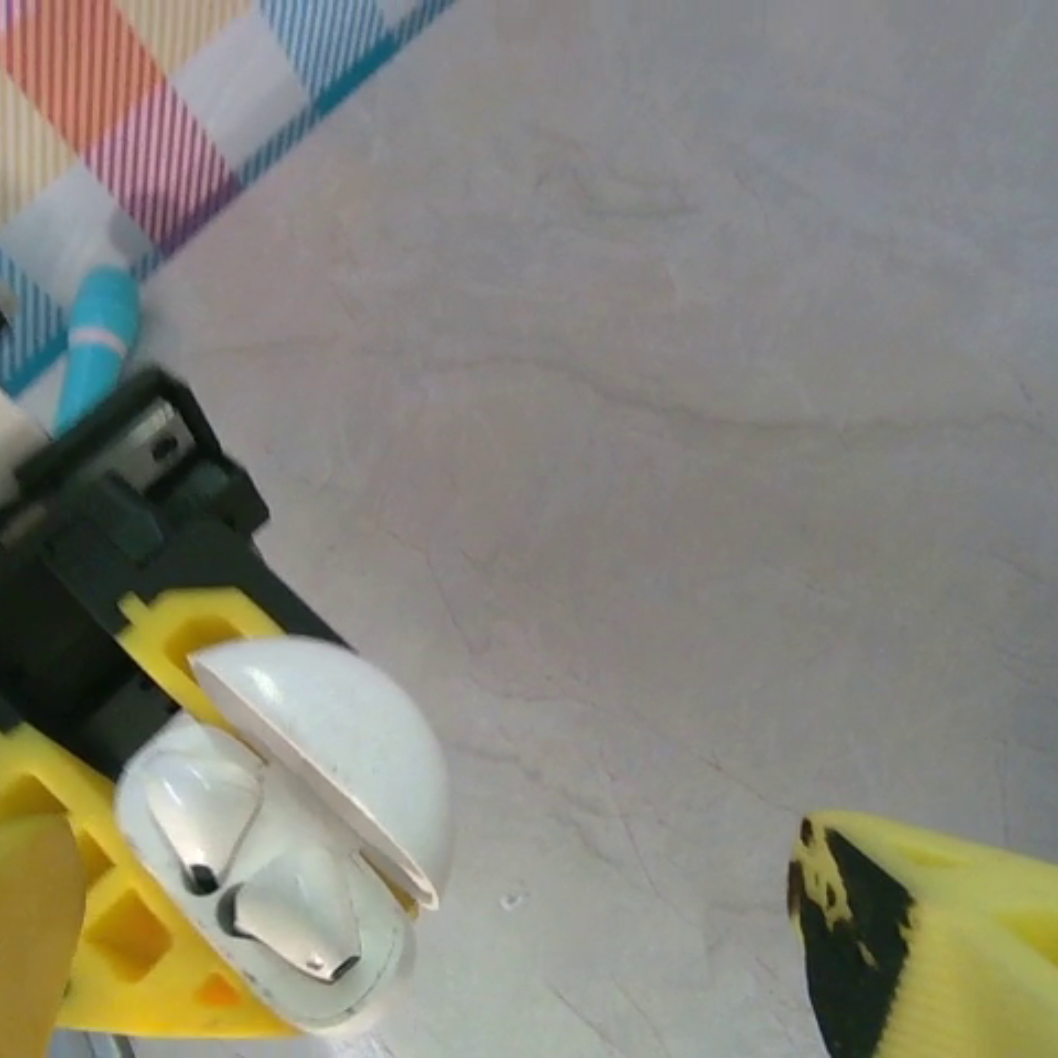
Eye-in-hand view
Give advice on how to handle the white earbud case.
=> Hold it gently by its base and keep it upright so the earbuds don't fall out and the hinged lid isn't strained.
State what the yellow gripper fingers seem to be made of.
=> They seem to be made of yellow plastic, possibly 3D printed.
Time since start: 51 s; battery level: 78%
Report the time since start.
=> 51 s
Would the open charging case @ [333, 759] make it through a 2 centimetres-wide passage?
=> No.
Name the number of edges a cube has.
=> 12 edges
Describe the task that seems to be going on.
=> A gripper seems to be handling a small white case of wireless earbuds.
